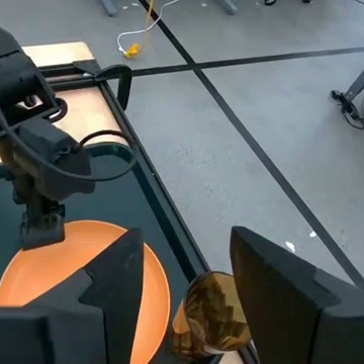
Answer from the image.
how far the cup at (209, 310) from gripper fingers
0.396 metres
